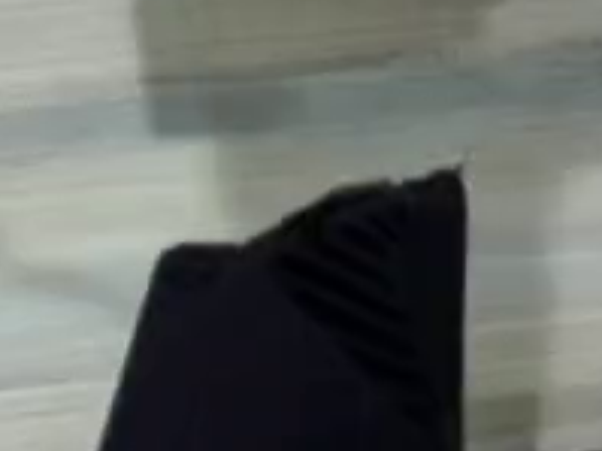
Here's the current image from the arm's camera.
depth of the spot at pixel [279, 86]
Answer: Maybe 30.2 cm.
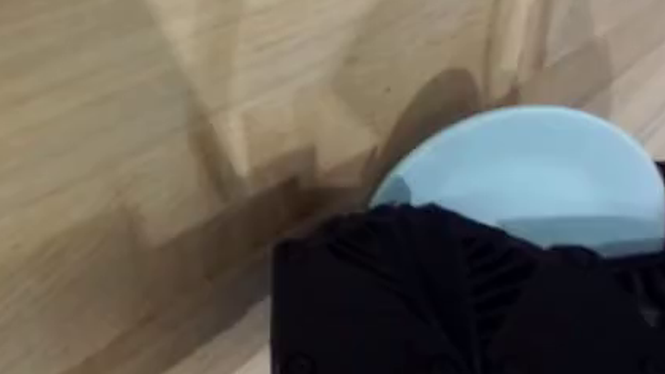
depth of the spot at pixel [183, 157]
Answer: Maybe 13.5 cm.
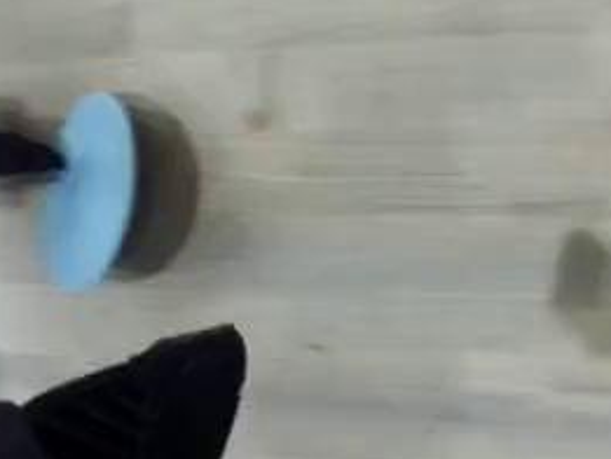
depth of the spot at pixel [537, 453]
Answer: Maybe 42.5 cm.
